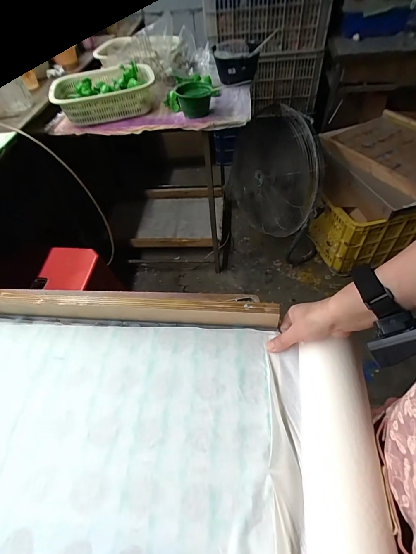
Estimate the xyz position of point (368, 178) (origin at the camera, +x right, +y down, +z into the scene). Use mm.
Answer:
(651, -401, 1240)

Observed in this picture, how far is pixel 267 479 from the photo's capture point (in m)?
0.33

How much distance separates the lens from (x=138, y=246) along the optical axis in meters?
1.50

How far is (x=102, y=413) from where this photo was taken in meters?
0.39

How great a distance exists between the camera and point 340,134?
1.47 meters

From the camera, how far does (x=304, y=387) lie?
37.1 centimetres

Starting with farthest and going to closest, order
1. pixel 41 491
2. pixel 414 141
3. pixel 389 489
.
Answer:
pixel 414 141 > pixel 41 491 > pixel 389 489

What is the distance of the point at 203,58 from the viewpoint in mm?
1131

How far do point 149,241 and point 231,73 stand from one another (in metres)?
0.78

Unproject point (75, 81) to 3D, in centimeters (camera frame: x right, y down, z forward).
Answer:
(-41.5, -61.6, 96.1)

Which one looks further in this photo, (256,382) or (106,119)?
(106,119)

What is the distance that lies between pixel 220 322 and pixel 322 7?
1788 millimetres

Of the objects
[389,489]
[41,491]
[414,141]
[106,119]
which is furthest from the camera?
[414,141]

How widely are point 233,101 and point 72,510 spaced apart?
1098 mm

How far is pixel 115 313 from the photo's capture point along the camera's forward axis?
0.46m

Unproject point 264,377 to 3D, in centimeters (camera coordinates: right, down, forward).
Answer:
(7.5, 13.3, 40.3)

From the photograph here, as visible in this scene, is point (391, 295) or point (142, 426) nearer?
point (391, 295)

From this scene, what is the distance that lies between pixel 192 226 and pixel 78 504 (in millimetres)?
1298

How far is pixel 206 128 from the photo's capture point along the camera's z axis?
90.0 centimetres

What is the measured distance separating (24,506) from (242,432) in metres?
0.25

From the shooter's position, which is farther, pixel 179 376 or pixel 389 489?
pixel 179 376

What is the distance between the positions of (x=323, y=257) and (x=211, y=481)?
51.24 inches

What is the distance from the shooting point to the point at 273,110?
1509mm
